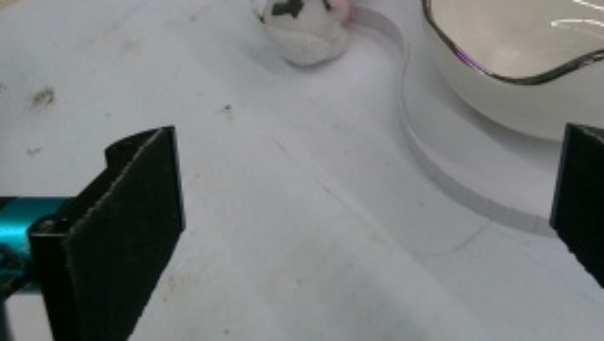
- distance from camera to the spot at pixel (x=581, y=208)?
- 0.091m.
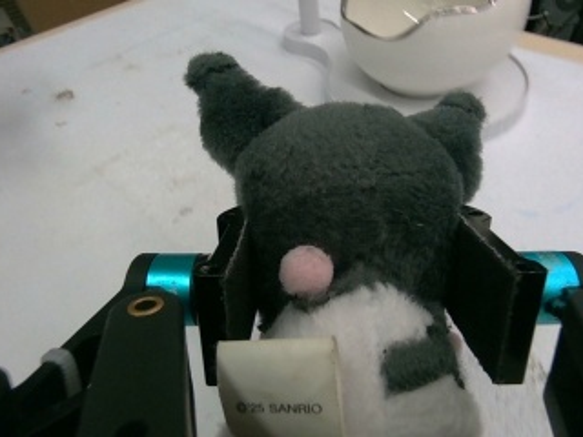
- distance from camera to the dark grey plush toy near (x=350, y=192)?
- 0.072m.
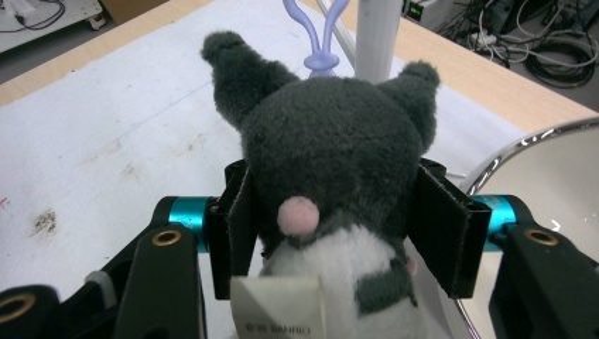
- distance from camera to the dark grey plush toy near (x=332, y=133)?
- 0.070m.
